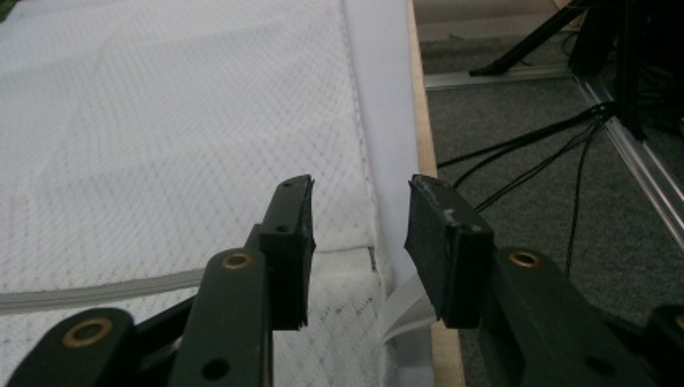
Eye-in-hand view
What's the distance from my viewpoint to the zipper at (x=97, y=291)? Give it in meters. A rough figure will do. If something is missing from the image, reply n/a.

0.15 metres

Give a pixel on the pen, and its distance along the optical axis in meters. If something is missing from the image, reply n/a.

n/a

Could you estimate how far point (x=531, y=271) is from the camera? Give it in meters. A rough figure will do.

0.07 metres

